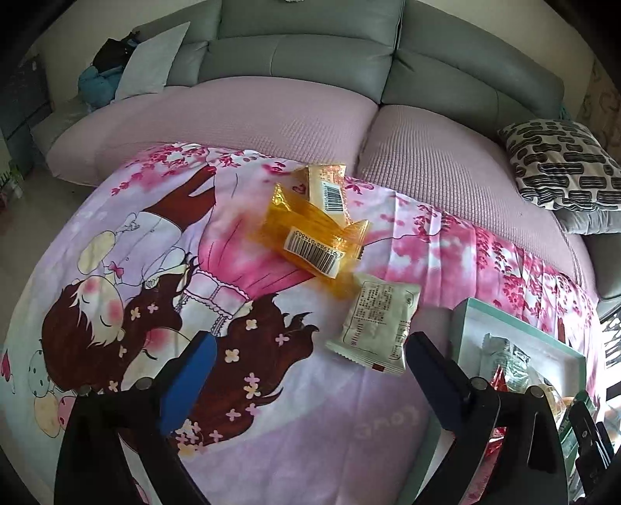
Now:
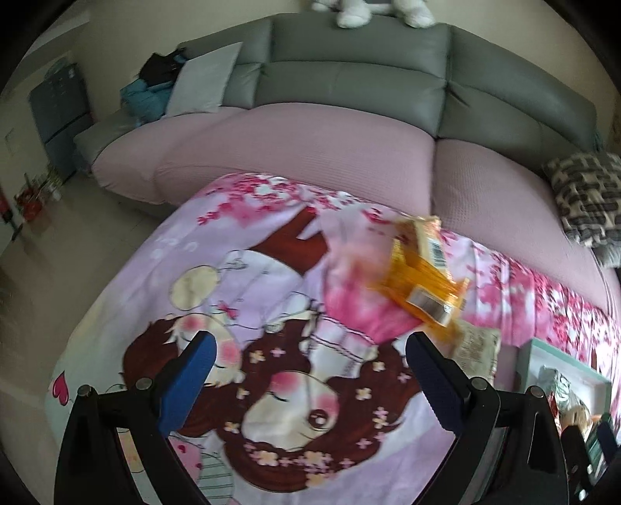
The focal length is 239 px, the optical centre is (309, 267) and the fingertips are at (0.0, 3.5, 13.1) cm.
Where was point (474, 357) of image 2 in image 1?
[376, 317]
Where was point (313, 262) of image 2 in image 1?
[198, 217]
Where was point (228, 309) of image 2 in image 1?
[116, 269]
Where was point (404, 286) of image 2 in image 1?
[280, 231]
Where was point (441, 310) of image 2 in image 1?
[325, 257]
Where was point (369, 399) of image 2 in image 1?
[237, 363]
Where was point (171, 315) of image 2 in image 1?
[77, 280]
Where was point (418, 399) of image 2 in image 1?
[301, 367]
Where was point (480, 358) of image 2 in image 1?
[384, 319]
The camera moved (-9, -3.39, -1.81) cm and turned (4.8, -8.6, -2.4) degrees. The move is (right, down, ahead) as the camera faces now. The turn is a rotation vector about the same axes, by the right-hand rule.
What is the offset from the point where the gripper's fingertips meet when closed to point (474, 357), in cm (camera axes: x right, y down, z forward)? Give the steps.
Same point in image 1: (376, 317)
Lens distortion: too large to triangulate
Depth by eye ≈ 18.6 cm
Right of the camera ≈ 16.7 cm
Down from the camera ≈ 9.1 cm
From the fingertips = (right, down, depth) - fingertips = (16.7, 9.1, 18.6) - (0.0, 3.5, 13.1) = (16.7, 5.6, 5.5) cm
If I closed now, would that point be between the fingertips? no
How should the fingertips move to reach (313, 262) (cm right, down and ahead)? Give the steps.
Same point in image 1: (198, 217)
Lens distortion: too large to triangulate
Depth by eye ≈ 28.1 cm
Right of the camera = (x - centre x) × depth / focal length = (313 - 309) × 28.1 / 239 = 0.5 cm
Down from the camera = (y - centre y) × depth / focal length = (262 - 267) × 28.1 / 239 = -0.6 cm
From the fingertips = (right, down, depth) - fingertips = (0.5, -0.6, 28.1) - (0.0, 3.5, 13.1) = (0.5, -4.1, 15.0) cm
If I closed now, would that point be between the fingertips? no
